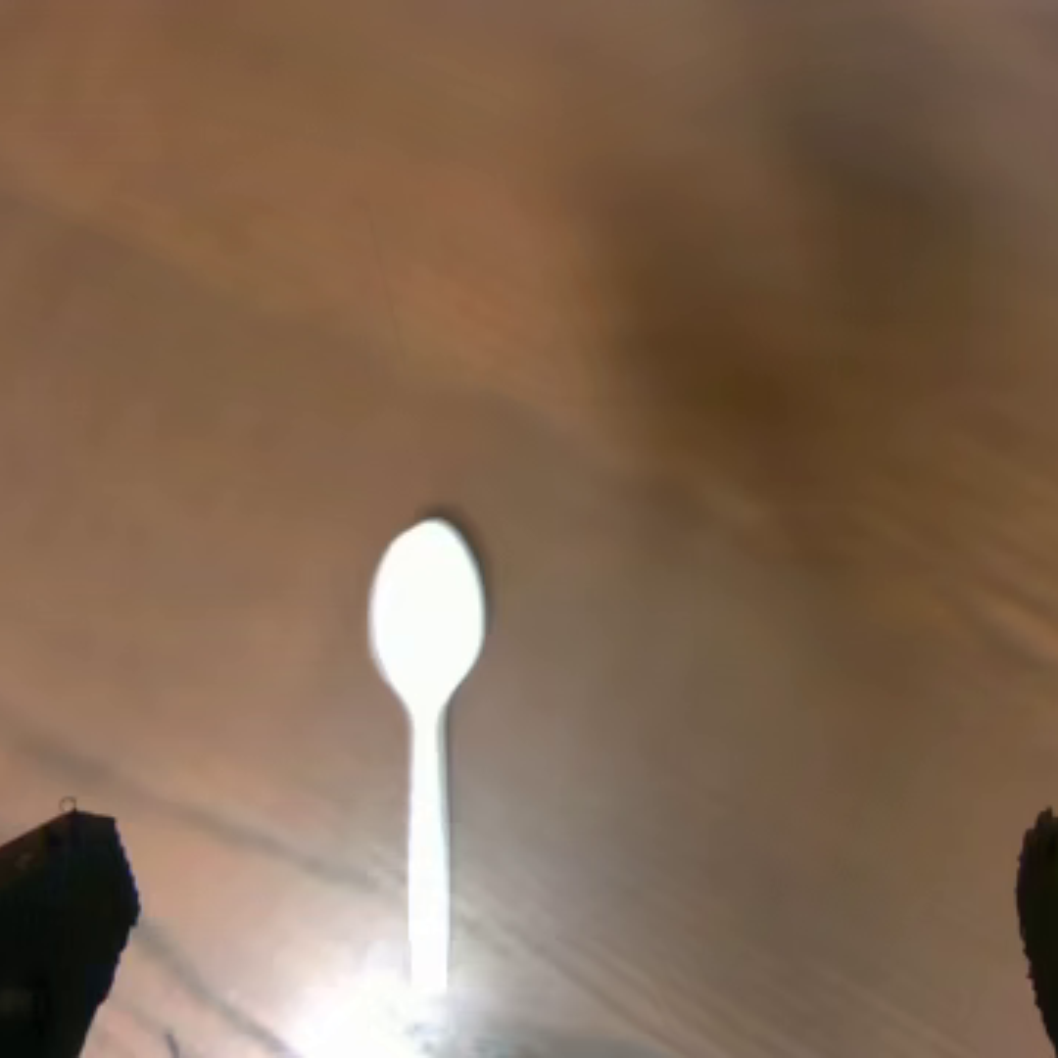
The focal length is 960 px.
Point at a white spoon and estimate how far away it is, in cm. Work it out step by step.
Location: (427, 583)
Endpoints: (427, 521), (427, 997)
Apparent size = 997 - 521 = 476 px
Actual size ≈ 17.4 cm
Distance from the camera = focal length · actual size / apparent size = 960 · 17.4 / 476 = 35.1 cm
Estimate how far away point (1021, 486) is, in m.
0.368
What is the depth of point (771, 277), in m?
0.384
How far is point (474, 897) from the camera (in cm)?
34.9
